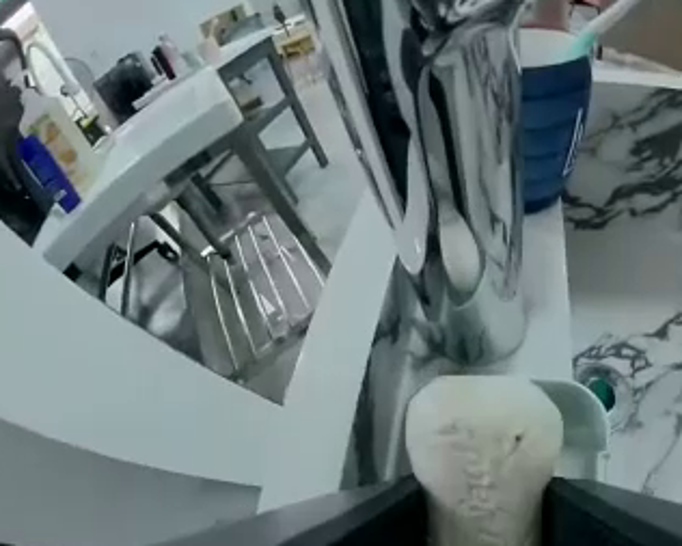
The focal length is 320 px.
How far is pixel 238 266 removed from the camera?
4.151ft

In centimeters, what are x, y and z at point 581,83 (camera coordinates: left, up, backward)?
(-9.7, 9.2, -11.1)

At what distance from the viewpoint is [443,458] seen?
0.080 metres

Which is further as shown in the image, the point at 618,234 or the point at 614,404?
the point at 618,234

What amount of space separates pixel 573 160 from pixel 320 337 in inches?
6.09

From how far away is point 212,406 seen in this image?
1.592 feet

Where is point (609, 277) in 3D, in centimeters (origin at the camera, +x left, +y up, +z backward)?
(-25.2, 0.5, -24.2)

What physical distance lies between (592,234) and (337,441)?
0.335m

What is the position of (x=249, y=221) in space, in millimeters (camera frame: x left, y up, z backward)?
(360, 202, -1370)

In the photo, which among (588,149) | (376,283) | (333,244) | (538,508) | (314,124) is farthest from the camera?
(314,124)

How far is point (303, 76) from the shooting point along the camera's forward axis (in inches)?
138.45

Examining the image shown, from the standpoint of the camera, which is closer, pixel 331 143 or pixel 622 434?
pixel 622 434

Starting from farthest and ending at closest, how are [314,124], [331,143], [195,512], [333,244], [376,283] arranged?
[314,124], [331,143], [333,244], [195,512], [376,283]

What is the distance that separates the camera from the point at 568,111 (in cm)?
11.9

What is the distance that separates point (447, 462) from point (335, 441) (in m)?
0.040

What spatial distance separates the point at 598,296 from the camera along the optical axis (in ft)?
0.782

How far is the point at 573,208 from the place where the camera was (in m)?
0.281

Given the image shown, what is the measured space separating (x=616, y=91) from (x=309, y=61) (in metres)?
4.004

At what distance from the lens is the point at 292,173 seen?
6.550 ft

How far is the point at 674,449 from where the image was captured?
0.131m

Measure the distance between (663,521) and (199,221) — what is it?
1.194 metres

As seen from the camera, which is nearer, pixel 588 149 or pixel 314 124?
pixel 588 149
